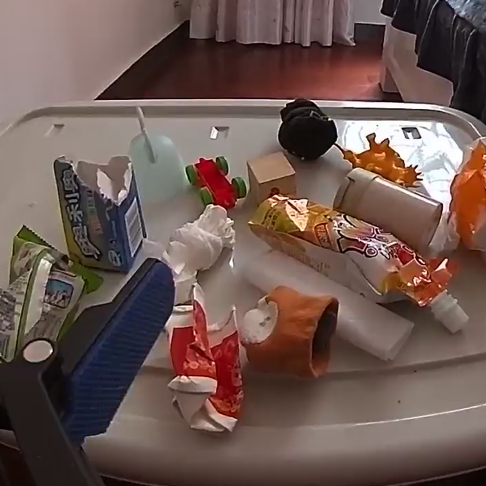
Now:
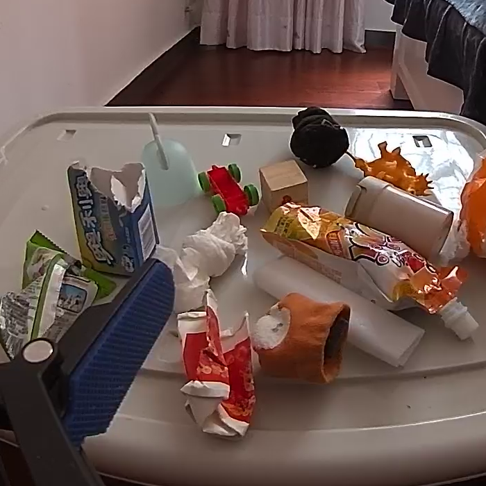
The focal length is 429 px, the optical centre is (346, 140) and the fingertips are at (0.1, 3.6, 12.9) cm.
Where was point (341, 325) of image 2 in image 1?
[330, 318]
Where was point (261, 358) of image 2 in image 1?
[249, 353]
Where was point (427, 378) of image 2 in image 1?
[417, 371]
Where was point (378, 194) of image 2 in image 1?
[367, 186]
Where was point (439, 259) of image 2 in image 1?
[428, 251]
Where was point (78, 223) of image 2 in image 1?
[64, 218]
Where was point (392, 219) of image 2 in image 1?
[381, 210]
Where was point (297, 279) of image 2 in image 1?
[285, 272]
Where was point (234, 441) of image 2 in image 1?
[222, 437]
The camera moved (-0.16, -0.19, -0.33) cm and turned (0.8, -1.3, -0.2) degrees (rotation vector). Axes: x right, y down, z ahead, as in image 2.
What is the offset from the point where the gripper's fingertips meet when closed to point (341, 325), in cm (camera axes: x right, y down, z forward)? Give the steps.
Same point in image 1: (330, 318)
Lens distortion: too large to triangulate
Depth: about 23.1 cm
Right of the camera: about -0.3 cm
Down from the camera: about 10.6 cm
Offset = (right, down, depth) - fingertips = (-0.3, 10.6, 23.1) - (0.1, 3.6, 12.9) = (-0.4, 7.0, 10.2) cm
If I closed now, would that point be between the fingertips? no
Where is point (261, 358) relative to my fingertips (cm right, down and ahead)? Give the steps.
Same point in image 1: (249, 353)
Lens distortion: too large to triangulate
Depth: about 20.5 cm
Right of the camera: about -4.6 cm
Down from the camera: about 11.7 cm
Offset = (right, down, depth) - fingertips = (-4.6, 11.7, 20.5) - (0.1, 3.6, 12.9) = (-4.7, 8.1, 7.6) cm
If I closed now, would that point be between the fingertips? no
